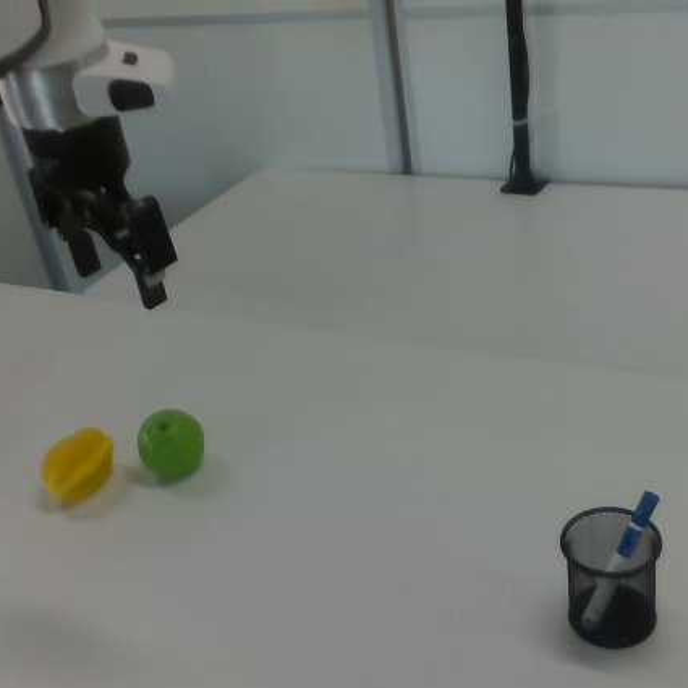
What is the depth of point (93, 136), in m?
0.759
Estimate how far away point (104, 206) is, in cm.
79.8
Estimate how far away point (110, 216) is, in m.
0.800
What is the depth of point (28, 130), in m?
0.774
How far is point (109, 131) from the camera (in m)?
0.770
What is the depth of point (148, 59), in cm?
75.9
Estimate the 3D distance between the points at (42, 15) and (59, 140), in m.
0.109
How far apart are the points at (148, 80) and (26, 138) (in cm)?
11.2
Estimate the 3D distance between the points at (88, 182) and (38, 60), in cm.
10.2
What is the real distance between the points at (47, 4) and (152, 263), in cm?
20.8
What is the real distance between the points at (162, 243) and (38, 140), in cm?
12.2
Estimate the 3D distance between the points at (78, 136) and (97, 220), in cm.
7.5
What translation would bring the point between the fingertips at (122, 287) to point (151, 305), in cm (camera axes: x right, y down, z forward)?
3.4, 1.9, -3.2
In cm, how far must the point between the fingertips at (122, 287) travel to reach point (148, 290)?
5.4
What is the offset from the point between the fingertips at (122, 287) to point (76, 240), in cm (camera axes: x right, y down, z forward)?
-4.0, -4.2, -0.2
